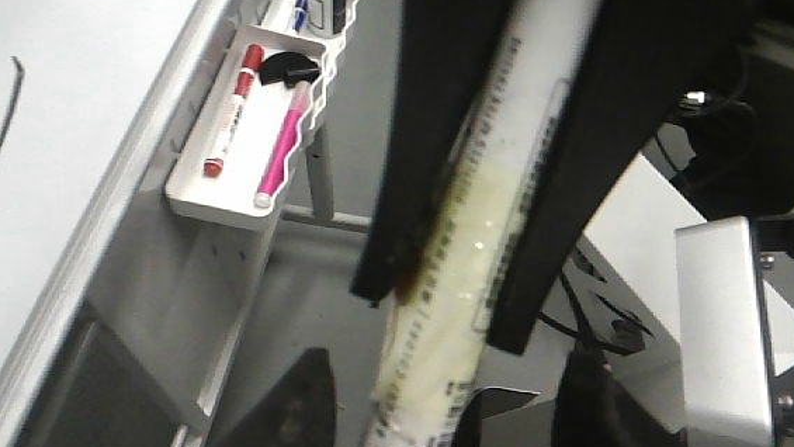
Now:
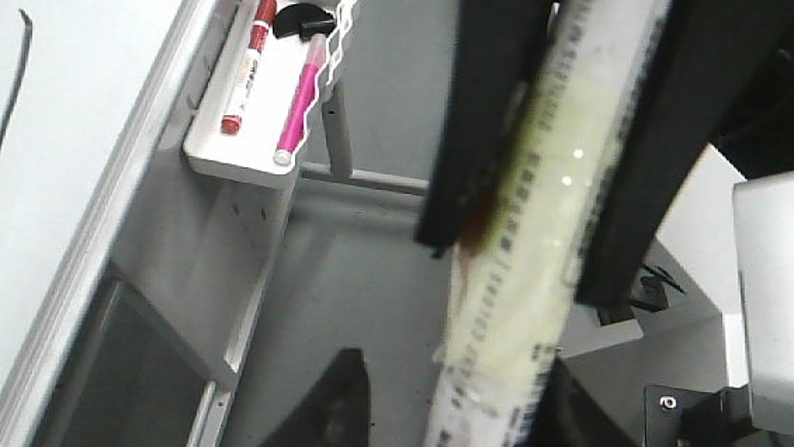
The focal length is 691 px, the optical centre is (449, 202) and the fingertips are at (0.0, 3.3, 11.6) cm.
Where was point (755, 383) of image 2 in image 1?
[689, 415]
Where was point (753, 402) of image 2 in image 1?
[689, 435]
